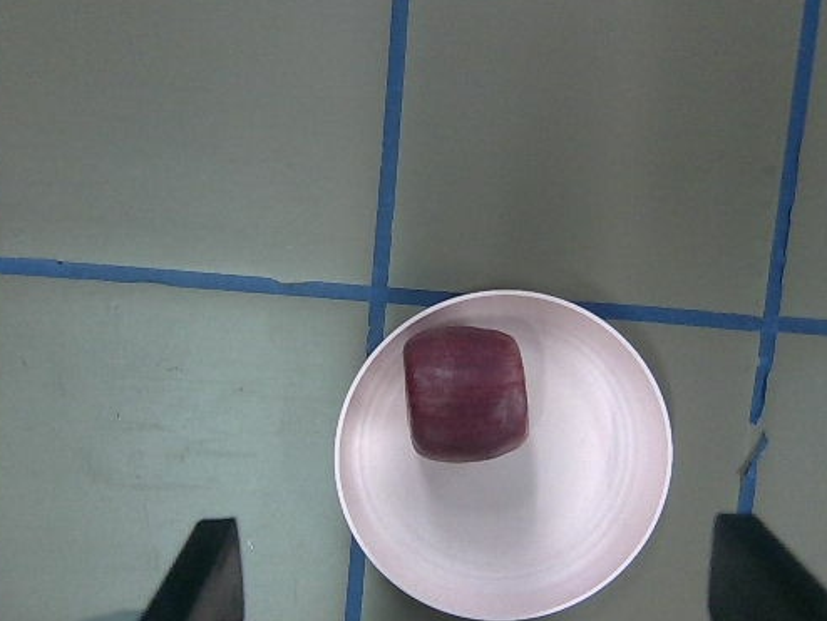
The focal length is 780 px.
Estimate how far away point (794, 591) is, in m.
0.116
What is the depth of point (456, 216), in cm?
45.9
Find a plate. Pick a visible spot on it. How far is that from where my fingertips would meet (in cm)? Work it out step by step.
Where the fingertips would meet: pixel (473, 540), depth ≈ 15.9 cm
Plate: pixel (516, 536), depth ≈ 47.8 cm
Ahead = object depth - fingertip depth = 47.8 - 15.9 = 31.9 cm
Right of the fingertips ≈ 4.9 cm
Down from the fingertips ≈ 7.5 cm
Straight-line distance = sqrt(ahead^2 + right^2 + down^2) = sqrt(31.9^2 + 4.9^2 + 7.5^2) = 33.1 cm
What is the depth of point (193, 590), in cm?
11.8
